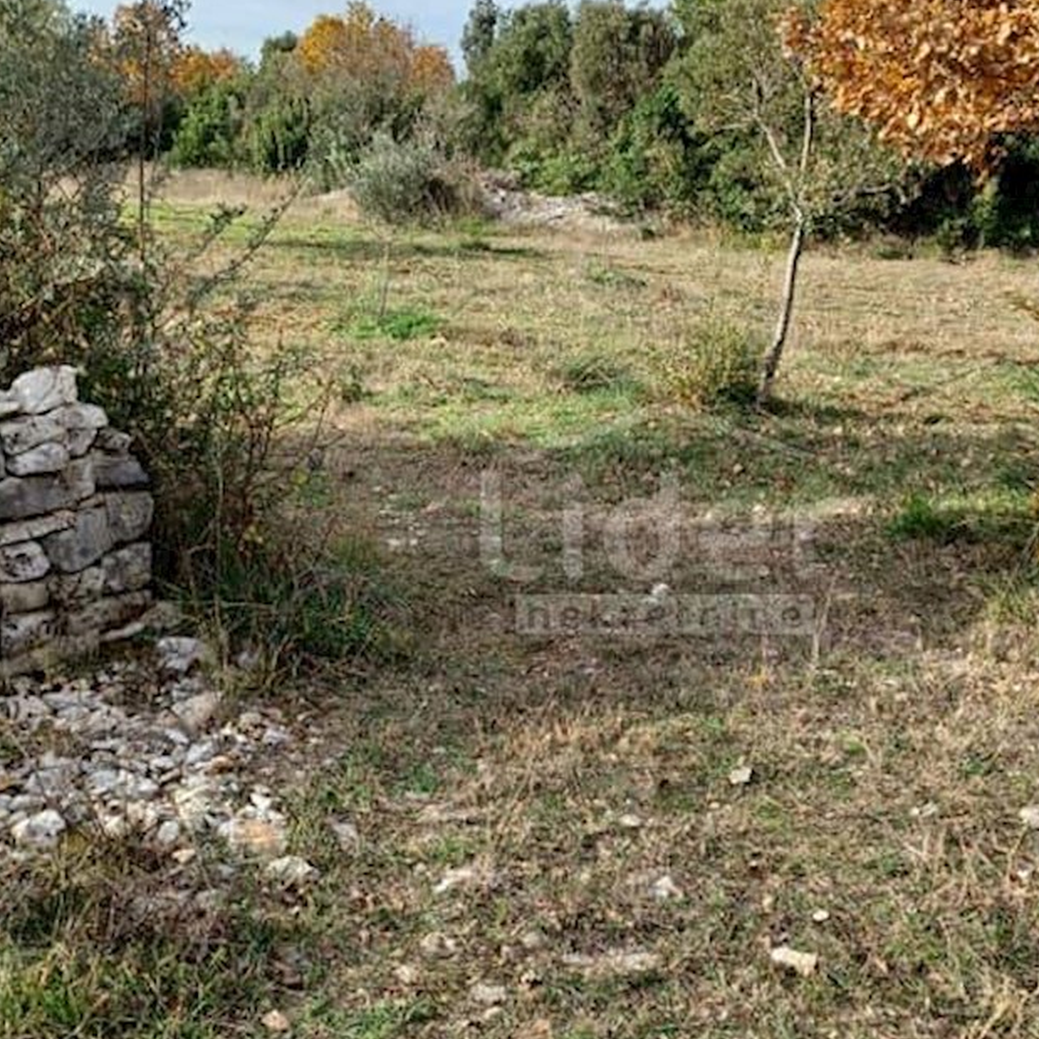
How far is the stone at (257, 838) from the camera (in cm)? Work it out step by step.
Opposite edges: (222, 835), (287, 835)
Actual size ≈ 17.1 cm
Apparent size = 287 − 222 = 65 px
Focal length ≈ 1220 px
Depth = focal length × actual size / apparent size = 1220 × 17.1 / 65 = 321.0 cm
